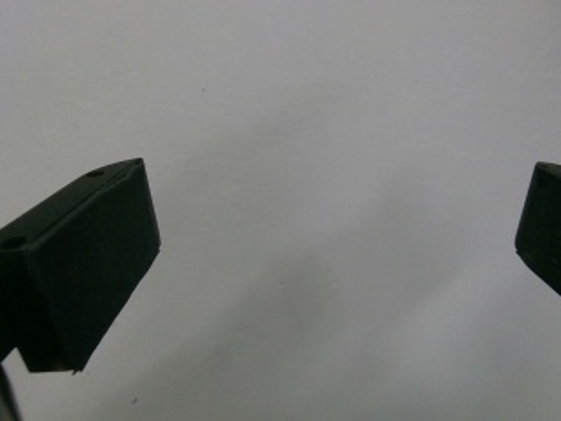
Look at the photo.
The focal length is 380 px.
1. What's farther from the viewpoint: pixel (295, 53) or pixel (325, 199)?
pixel (295, 53)
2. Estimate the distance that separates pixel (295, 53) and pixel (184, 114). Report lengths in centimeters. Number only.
6.7
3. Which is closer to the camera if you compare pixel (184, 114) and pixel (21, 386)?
pixel (21, 386)
